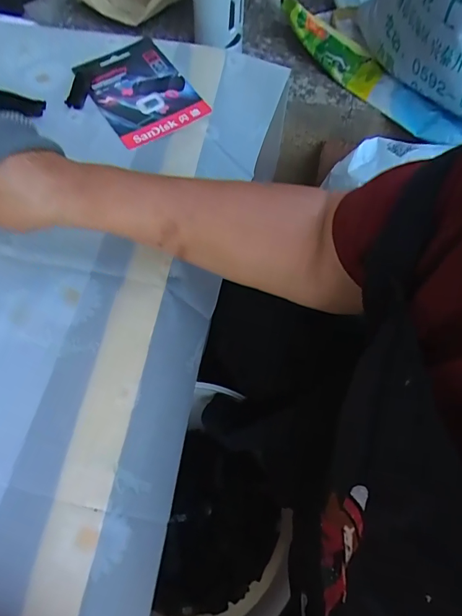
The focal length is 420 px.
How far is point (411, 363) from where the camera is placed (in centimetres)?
22.8

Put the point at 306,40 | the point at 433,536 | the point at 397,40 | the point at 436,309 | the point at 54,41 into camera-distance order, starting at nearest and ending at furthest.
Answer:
the point at 433,536, the point at 436,309, the point at 54,41, the point at 397,40, the point at 306,40

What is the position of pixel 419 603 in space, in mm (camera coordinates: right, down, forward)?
(82, 129, 182)

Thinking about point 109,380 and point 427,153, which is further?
point 427,153

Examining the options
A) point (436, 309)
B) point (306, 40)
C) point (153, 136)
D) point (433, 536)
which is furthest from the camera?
point (306, 40)

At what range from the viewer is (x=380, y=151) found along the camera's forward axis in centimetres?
51.6

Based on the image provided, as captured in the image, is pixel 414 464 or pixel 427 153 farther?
pixel 427 153

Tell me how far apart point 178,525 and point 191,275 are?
1.333 feet

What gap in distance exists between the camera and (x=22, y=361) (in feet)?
1.080

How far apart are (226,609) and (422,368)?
509 mm

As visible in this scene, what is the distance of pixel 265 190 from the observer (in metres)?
0.337

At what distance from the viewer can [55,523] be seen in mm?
286

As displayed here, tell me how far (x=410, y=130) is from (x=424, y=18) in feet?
0.429

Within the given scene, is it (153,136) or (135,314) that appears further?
(153,136)

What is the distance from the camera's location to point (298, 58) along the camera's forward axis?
2.147 feet

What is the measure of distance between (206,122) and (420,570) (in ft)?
1.353

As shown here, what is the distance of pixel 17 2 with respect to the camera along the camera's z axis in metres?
0.678

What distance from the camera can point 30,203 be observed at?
291 millimetres

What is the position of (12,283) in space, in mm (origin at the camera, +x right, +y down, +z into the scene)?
(-188, -21, 361)

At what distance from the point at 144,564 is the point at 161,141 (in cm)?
37.8

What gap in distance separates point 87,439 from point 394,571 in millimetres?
215

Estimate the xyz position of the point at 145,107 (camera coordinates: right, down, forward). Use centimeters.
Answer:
(-9.2, -21.3, 45.3)

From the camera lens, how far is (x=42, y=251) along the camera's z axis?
37.7cm
